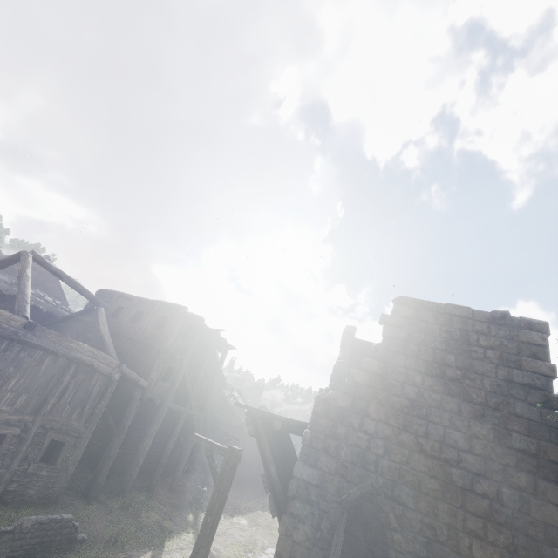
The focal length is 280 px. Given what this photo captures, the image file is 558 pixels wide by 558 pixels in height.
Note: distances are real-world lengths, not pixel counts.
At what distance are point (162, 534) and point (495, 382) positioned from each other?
15.3m

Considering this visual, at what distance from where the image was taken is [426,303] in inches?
366

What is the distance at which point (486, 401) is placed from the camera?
759cm

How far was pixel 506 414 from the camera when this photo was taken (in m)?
7.36

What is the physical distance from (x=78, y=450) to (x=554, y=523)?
54.5ft

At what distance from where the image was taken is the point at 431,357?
8.45m

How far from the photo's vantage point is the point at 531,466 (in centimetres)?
674

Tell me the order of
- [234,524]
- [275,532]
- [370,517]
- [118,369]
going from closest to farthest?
[370,517] < [118,369] < [234,524] < [275,532]

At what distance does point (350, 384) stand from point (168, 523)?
13661 millimetres

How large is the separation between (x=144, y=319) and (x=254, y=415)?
13455 mm

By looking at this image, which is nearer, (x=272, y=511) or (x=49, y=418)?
(x=272, y=511)

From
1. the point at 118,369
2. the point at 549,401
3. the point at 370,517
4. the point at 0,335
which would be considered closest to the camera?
the point at 549,401

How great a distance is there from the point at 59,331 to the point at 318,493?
57.6 feet

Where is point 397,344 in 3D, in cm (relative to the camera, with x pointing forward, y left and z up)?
(875, -371, -206)

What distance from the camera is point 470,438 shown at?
7.26m

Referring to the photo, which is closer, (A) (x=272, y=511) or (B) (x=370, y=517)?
(A) (x=272, y=511)

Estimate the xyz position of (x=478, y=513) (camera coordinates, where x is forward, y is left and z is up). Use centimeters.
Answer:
(653, -466, -548)

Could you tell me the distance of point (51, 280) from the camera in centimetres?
2739

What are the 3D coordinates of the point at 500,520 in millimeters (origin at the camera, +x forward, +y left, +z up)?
(6391, -5063, -5542)

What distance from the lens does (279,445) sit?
1016cm

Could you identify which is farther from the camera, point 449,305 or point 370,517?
point 370,517

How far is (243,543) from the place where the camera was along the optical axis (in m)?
15.6

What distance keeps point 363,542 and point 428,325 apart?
8959 mm
